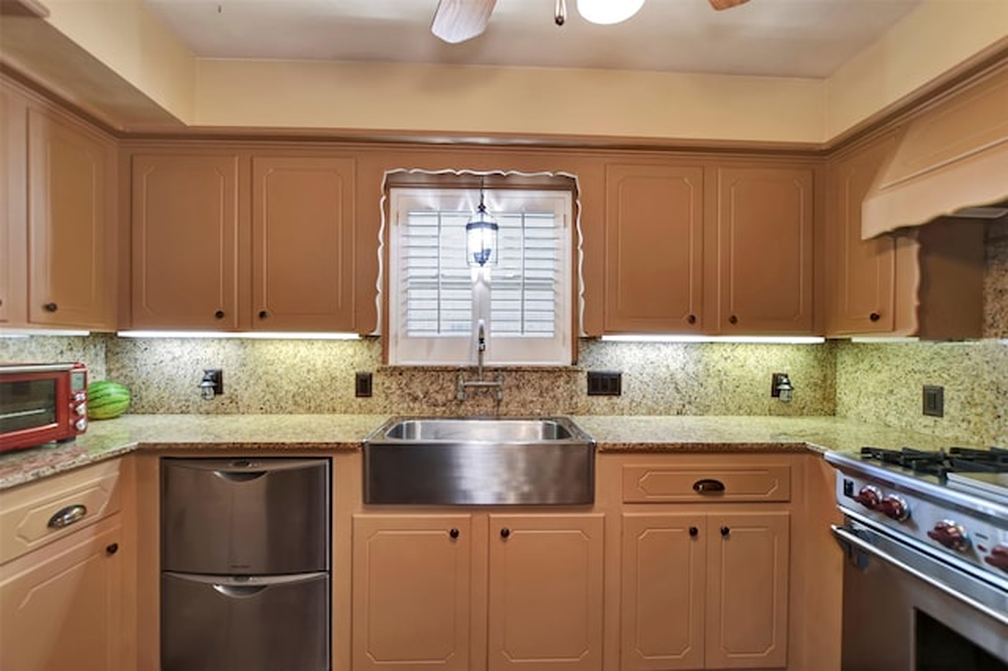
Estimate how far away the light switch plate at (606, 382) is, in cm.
231.2
